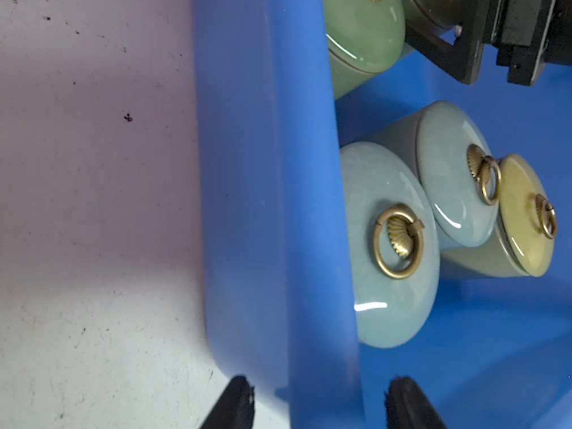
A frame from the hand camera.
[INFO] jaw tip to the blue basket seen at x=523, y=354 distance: 6.9 inches
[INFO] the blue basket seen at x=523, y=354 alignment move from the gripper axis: 4.6 inches right, then 3.6 inches down
